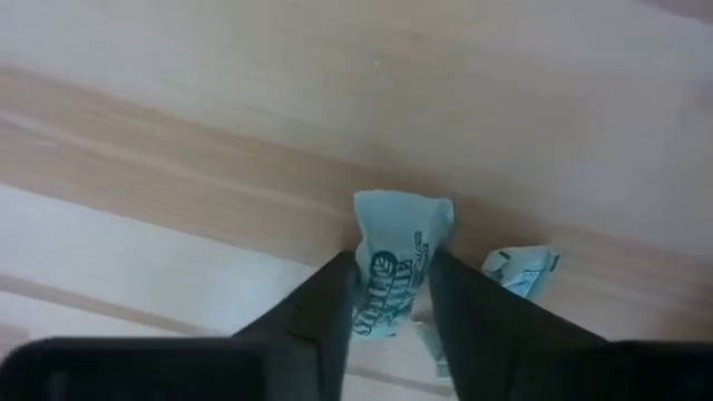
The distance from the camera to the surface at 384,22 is 8.2 cm.
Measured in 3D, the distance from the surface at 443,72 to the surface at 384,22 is 1.8 cm.
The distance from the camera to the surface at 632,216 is 10.0 cm.
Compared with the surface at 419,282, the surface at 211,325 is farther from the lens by 2.1 cm.
